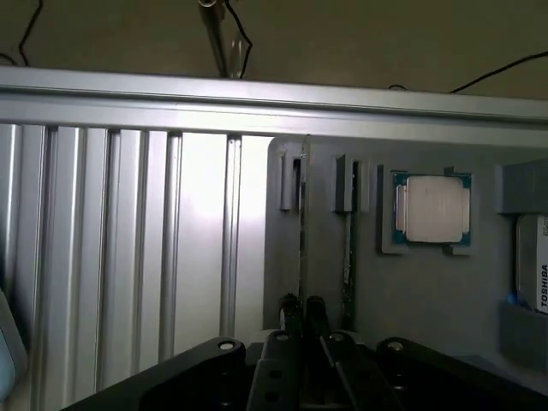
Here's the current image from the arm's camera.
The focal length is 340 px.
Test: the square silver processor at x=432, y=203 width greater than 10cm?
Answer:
No.
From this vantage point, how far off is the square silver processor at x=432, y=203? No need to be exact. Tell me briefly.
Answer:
Approximately 21cm.
